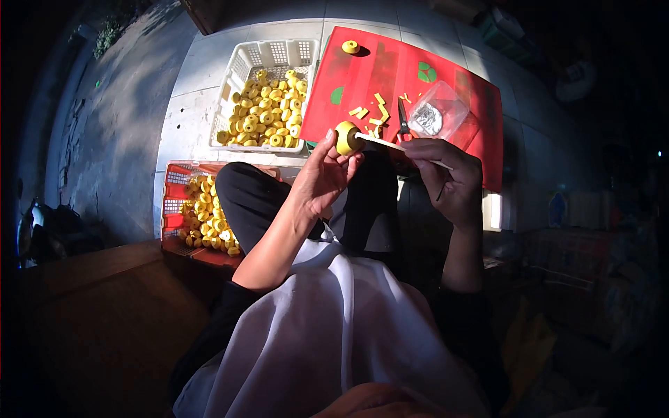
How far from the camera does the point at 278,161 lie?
0.780 meters

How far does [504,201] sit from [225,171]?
106.2 cm

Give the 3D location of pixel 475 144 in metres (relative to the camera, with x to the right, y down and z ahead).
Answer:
(0.388, -0.198, 0.527)

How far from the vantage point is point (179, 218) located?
0.678m

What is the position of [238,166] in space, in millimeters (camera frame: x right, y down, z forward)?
(-271, -114, 490)

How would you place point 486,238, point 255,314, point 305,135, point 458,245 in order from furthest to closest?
point 486,238, point 305,135, point 458,245, point 255,314

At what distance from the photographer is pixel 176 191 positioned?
637 mm

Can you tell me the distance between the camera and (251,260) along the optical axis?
0.327 metres

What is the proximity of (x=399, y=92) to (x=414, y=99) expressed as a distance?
0.156 ft

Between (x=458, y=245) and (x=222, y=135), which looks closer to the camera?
(x=458, y=245)

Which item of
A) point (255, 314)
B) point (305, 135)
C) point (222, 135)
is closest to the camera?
point (255, 314)

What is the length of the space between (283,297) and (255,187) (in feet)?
1.010

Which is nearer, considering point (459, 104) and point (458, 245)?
point (458, 245)

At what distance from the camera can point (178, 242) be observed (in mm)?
678

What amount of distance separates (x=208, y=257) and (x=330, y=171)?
59.3cm

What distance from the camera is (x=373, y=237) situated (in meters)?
0.424

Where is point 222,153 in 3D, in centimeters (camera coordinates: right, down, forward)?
(-50.9, -23.8, 76.7)

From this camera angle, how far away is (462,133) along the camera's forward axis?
1.724 ft

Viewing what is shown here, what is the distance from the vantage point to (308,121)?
480 mm

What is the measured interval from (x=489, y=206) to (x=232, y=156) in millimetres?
1189

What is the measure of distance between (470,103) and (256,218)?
691 mm

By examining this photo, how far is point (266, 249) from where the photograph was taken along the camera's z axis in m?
0.318

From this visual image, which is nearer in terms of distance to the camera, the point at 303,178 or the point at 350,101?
the point at 303,178
